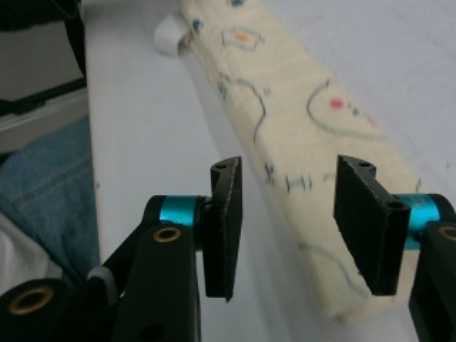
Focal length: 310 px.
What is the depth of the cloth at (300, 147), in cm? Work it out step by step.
Physical span ≈ 7.6 cm
Edge pixels: (256, 170), (368, 114)
Apparent span = √((368 − 256)² + (170 − 114)²) = 125 px
Depth = focal length × physical span ÷ apparent span = 310 × 7.6 ÷ 125 = 18.8 cm
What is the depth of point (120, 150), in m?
0.220
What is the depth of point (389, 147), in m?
0.172
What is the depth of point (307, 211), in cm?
15.9
